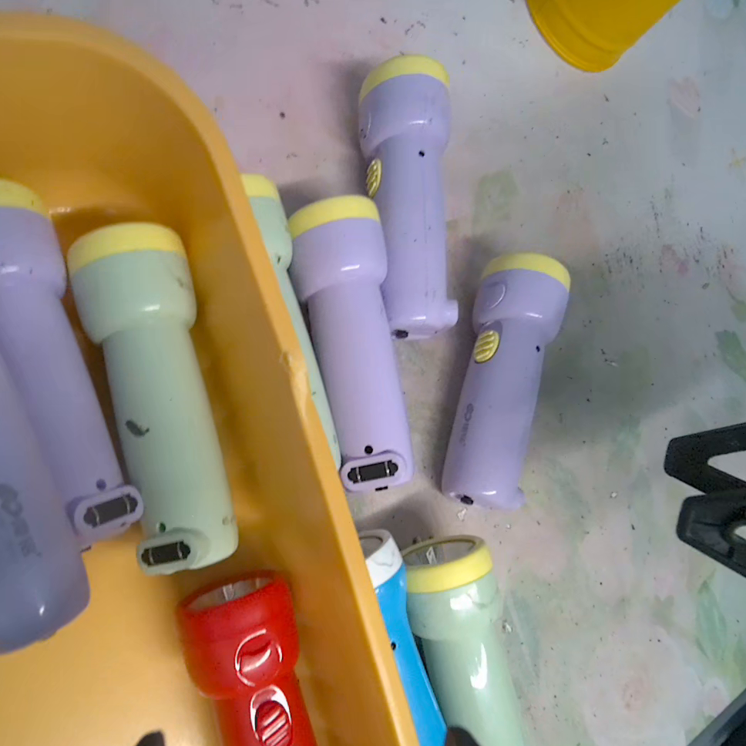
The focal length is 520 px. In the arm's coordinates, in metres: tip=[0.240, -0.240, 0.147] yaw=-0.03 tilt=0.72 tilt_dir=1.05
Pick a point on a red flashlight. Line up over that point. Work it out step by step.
Red flashlight: pixel (261, 684)
Where the gripper would land: (202, 636)
Offset right in the picture ≈ 0.021 m
Offset up in the picture ≈ -0.016 m
Picture right, in the arm's axes = (cos(yaw), sin(yaw)) = (cos(-0.03), sin(-0.03)) = (1.000, -0.030)
Picture up, in the arm's axes = (-sin(yaw), cos(yaw)) = (0.030, 1.000)
Move = offset right × picture right + offset up × picture up = 0.021 × (1.000, -0.030) + (-0.016) × (0.030, 1.000) = (0.021, -0.017) m
Goal = tip + move = (0.240, -0.240) + (0.021, -0.017) = (0.261, -0.257) m
Length of the move = √(0.021² + (-0.017)²) = 0.027 m
Lined up before the move (within 0.02 m)? 0.027 ≥ 0.02, so no
